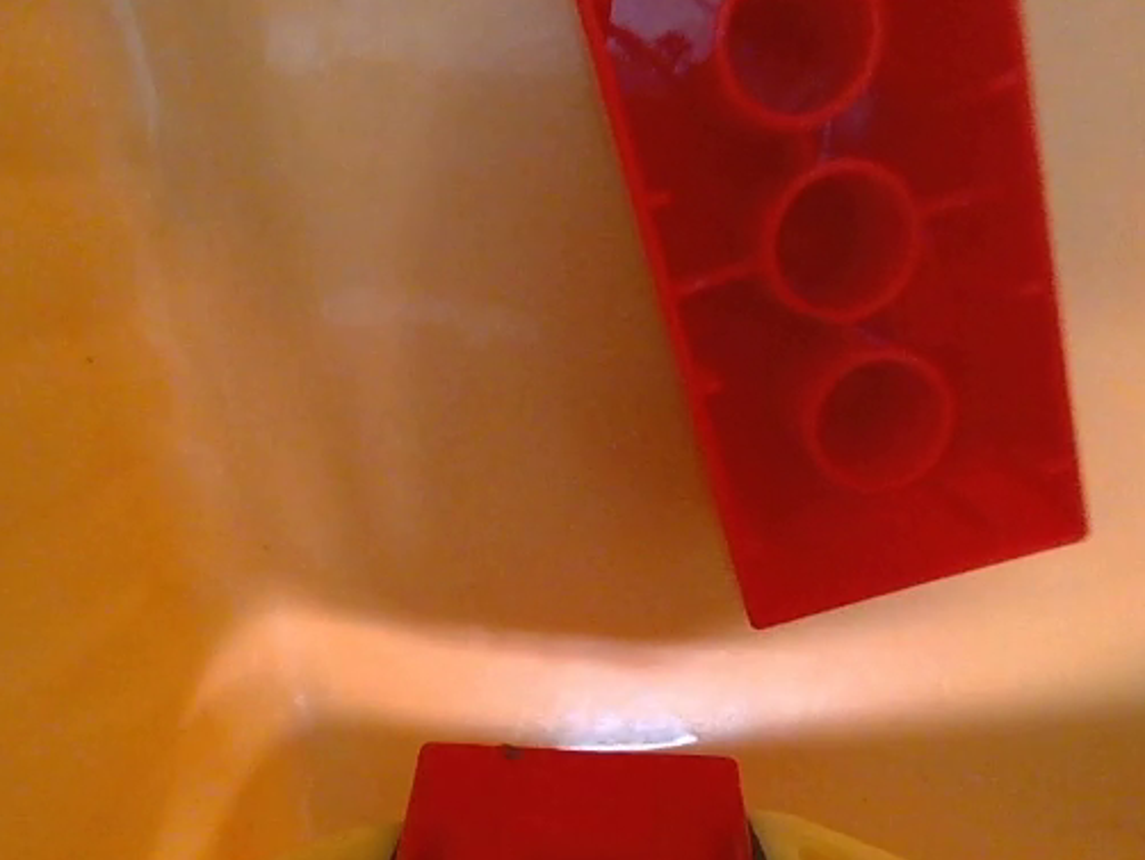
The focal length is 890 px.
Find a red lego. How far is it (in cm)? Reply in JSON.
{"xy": [829, 153], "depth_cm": 7.3}
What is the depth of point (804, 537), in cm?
8.5
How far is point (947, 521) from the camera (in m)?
0.08
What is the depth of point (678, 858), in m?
0.08
